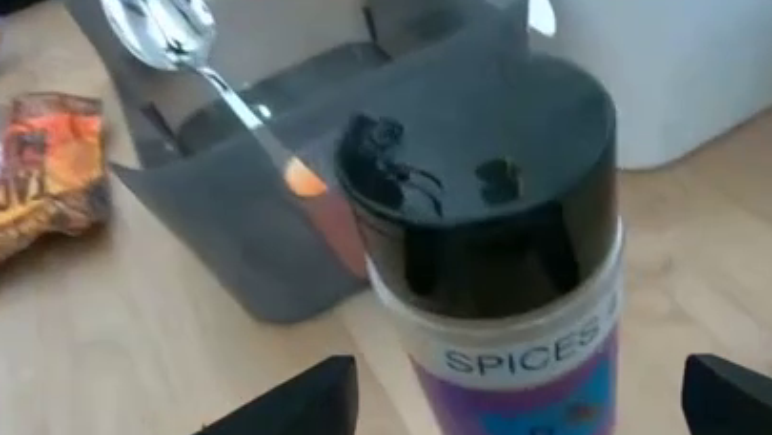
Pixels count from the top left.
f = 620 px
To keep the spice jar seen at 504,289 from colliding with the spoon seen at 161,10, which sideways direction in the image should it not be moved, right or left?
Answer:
left
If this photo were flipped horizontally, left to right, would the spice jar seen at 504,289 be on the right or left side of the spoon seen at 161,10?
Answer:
left
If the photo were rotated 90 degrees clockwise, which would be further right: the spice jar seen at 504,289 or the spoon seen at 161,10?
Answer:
the spoon
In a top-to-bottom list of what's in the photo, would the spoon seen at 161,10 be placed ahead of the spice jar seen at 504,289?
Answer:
yes
